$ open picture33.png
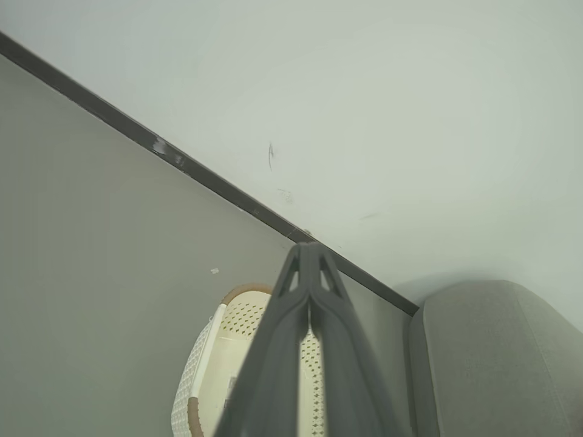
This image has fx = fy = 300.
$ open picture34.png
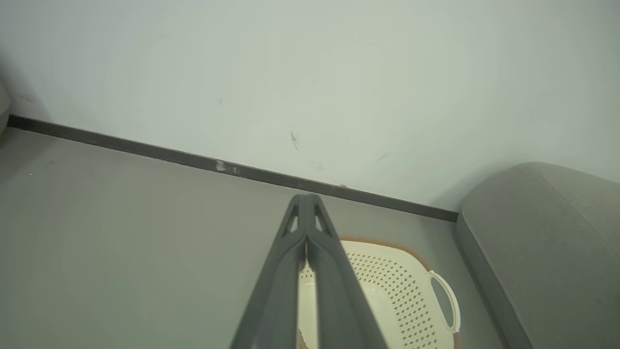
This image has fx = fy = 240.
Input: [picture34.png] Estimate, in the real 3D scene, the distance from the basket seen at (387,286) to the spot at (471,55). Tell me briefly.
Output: ~52.5 cm
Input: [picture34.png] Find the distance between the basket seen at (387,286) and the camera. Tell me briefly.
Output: Looks like 53.3 cm.
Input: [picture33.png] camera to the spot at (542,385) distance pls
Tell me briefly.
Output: Roughly 45.4 cm from the viewpoint.
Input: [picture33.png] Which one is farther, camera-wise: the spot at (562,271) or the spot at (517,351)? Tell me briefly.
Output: The spot at (562,271), it's more distant.
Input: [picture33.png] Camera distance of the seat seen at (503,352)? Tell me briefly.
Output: It's 52.5 cm away.
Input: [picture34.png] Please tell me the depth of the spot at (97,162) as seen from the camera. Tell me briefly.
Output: Roughly 60.8 cm from the viewpoint.
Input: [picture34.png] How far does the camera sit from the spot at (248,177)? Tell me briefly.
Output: Close to 71.1 cm.
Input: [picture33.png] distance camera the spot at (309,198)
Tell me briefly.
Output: The spot at (309,198) sits about 67.3 cm away.
